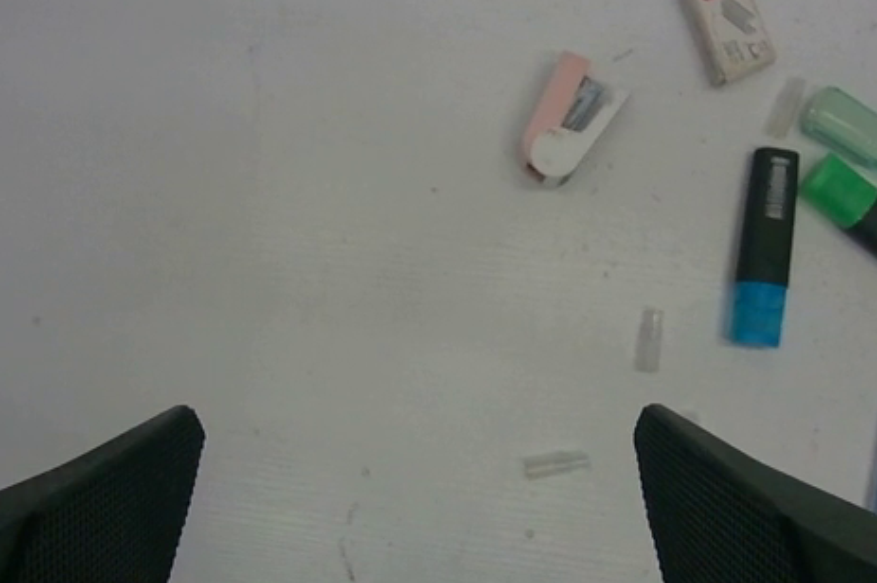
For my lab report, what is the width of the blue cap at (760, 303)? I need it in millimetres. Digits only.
24

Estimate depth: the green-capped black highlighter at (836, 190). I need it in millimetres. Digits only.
383

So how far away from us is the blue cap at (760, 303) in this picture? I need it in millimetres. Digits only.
382

